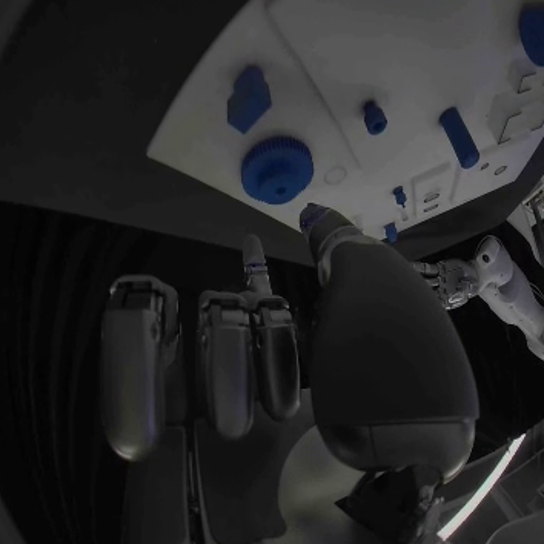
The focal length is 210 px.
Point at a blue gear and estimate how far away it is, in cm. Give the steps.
Location: (277, 166)
Edge pixels: (250, 196), (303, 143)
Apparent span = √((303 − 250)² + (196 − 143)²) = 75 px
Actual span ≈ 5.8 cm
Depth = focal length × actual span / apparent span = 210 × 5.8 / 75 = 16.2 cm
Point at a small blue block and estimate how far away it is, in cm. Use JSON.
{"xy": [249, 99], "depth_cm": 8.6}
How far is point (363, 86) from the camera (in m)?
0.10
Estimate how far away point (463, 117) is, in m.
0.12
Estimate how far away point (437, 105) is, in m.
0.11
